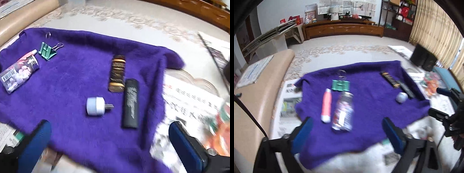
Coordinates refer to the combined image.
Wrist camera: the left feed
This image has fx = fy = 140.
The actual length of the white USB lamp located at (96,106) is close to four centimetres.
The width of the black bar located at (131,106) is two centimetres.
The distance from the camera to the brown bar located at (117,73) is twenty-two centimetres.
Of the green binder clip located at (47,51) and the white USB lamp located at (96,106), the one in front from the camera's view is the white USB lamp.
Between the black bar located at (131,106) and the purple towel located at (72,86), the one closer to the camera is the black bar.
